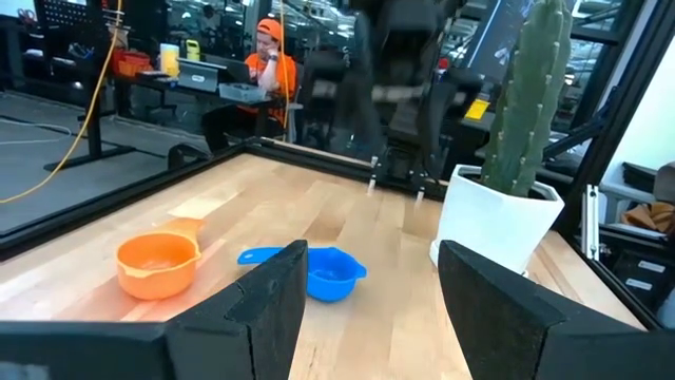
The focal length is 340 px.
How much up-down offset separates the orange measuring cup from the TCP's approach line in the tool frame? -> down by 12.7 cm
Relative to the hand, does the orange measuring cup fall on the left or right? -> left
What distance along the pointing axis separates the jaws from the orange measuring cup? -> around 21.6 cm
